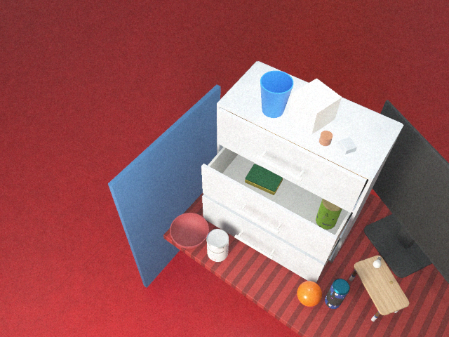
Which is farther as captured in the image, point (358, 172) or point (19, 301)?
point (19, 301)

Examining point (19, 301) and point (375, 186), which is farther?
point (19, 301)

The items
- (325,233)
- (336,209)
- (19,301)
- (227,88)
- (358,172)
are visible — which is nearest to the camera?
(358,172)

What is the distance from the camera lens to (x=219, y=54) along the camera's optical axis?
11.369 feet

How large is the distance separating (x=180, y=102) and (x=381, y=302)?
2.135 metres

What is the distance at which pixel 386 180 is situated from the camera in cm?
152.1

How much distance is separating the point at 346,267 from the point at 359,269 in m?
0.110

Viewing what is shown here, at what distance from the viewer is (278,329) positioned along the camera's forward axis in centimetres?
221.6

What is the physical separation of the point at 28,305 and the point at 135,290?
0.546m

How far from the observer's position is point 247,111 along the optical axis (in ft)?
4.204

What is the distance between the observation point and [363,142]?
1.218 meters

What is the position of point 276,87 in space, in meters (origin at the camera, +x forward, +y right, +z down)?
(1.262, 0.149, -0.231)

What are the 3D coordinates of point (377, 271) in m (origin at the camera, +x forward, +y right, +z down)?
(1.432, 0.495, 0.332)

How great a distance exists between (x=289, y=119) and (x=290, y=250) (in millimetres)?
437

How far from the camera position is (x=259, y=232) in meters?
1.461

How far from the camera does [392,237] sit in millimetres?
1604

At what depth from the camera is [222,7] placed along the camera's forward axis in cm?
383.7
